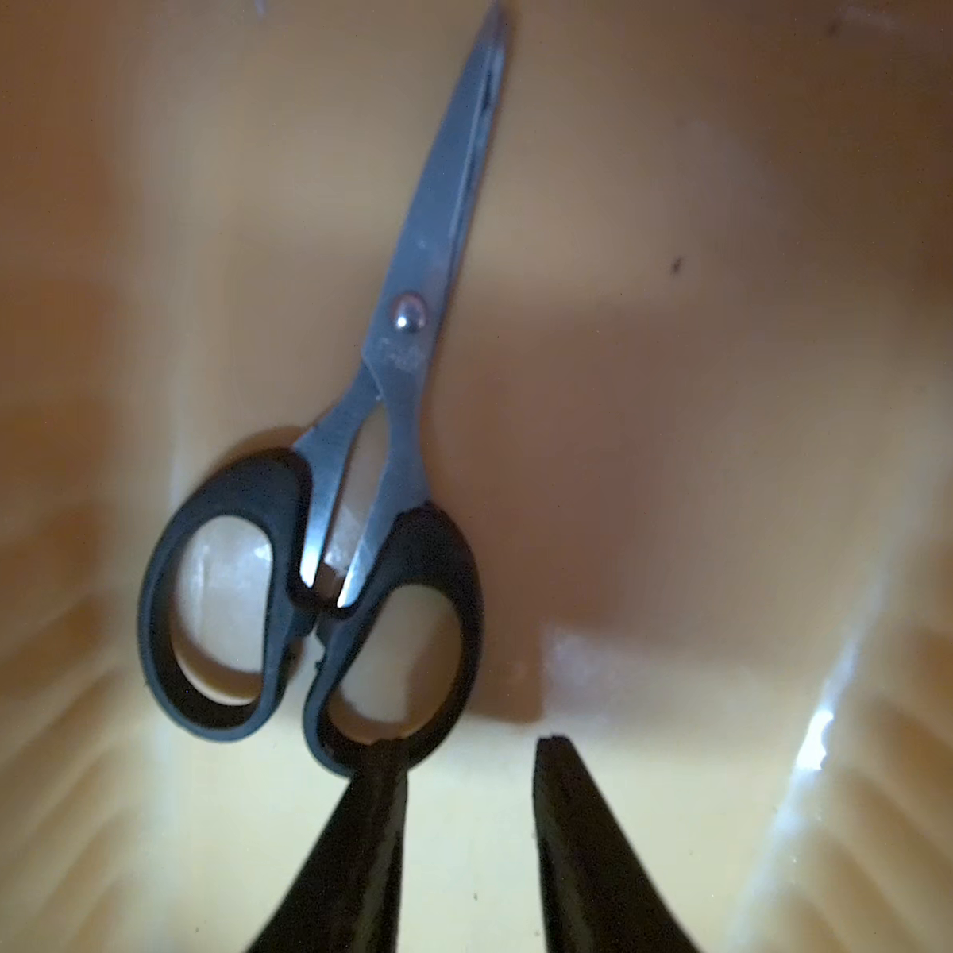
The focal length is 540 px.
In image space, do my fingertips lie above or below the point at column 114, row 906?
The fingertips appear above the point at column 114, row 906 in the image.

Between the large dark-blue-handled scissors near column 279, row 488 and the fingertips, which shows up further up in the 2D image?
In the 2D image, the large dark-blue-handled scissors near column 279, row 488 appears further up.

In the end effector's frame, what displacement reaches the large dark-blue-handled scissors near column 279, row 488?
You'd move 32 mm to the left, 45 mm up and 17 mm forward.

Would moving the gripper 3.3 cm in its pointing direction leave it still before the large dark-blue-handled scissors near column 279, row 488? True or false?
false

